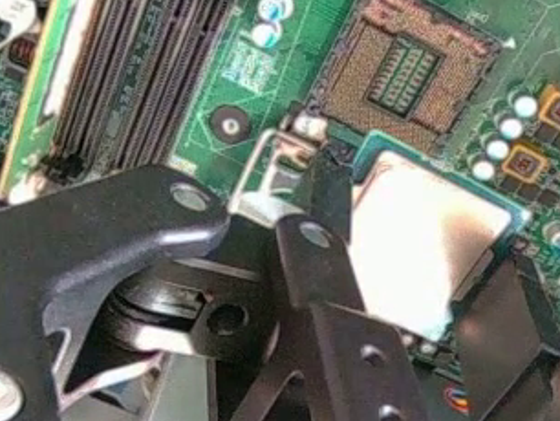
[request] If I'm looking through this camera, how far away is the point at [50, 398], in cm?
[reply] 7
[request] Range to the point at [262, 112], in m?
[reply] 0.22
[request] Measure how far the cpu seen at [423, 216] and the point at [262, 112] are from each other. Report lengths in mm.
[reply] 87
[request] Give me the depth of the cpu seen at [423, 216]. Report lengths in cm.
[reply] 15
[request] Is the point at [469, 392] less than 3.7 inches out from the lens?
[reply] No
